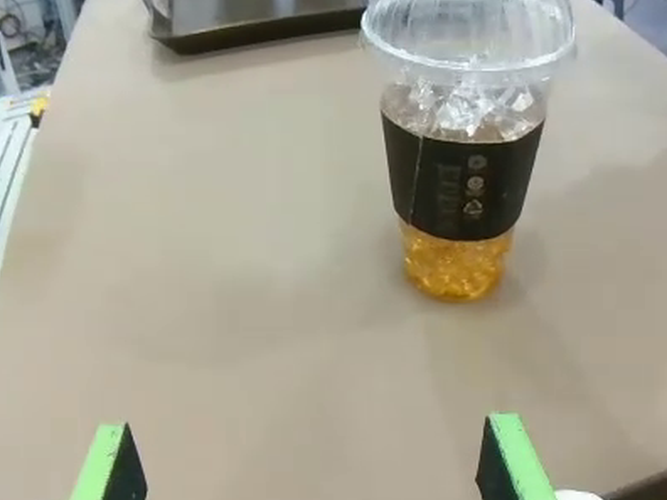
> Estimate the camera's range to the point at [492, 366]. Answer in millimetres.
293 mm, roughly.
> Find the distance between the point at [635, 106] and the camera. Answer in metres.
Approximately 0.458 m.
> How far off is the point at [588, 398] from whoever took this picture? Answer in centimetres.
Estimated at 27.4 cm.
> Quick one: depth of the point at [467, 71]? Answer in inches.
Somewhere near 8.3 in.
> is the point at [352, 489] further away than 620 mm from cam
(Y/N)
N
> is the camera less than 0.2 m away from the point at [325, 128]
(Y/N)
N
